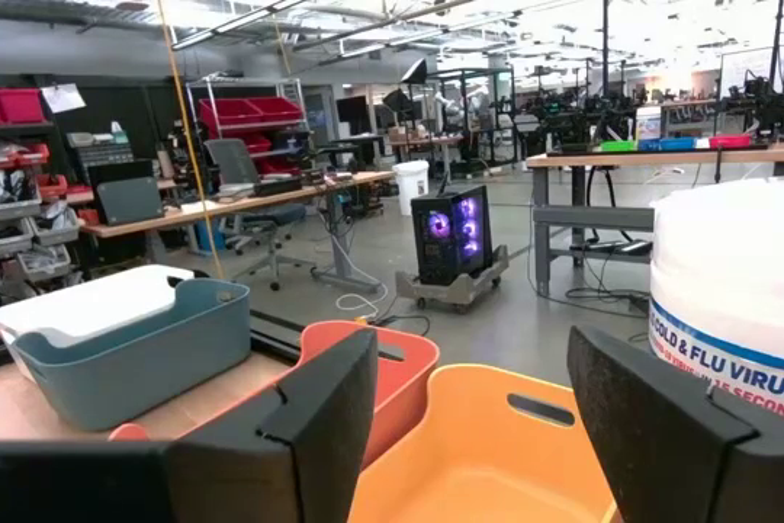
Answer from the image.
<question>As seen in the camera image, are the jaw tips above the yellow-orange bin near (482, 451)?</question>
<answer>Yes.</answer>
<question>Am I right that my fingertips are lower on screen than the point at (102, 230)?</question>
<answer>Yes.</answer>
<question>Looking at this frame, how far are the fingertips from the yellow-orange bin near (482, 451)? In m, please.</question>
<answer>0.26 m away.</answer>
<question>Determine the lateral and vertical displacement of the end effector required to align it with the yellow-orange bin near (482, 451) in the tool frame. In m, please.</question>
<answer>It's 0.03 m right and 0.19 m down.</answer>
